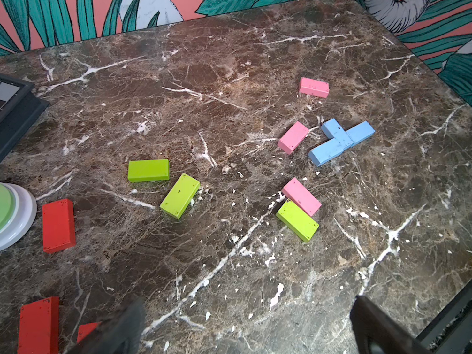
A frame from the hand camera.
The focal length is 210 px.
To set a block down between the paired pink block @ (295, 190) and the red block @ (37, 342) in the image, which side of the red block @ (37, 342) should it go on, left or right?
Right

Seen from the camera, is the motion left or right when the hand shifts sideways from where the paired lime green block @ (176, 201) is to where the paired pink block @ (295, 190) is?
Right

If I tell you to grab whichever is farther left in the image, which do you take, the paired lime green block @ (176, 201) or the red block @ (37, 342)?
The red block

